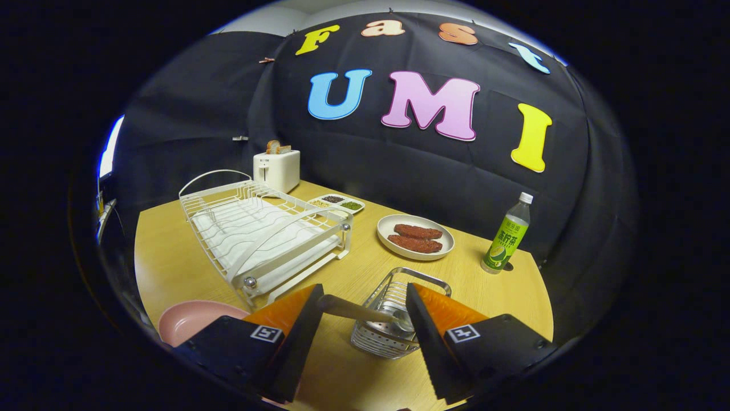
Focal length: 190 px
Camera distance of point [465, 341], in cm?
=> about 5.5 centimetres
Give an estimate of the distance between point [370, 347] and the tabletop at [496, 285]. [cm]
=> about 30.6 centimetres
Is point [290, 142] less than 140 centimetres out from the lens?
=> yes
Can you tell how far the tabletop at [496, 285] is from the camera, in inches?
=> about 11.8 inches
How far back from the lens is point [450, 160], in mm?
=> about 564 millimetres
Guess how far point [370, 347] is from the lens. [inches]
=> about 5.9 inches
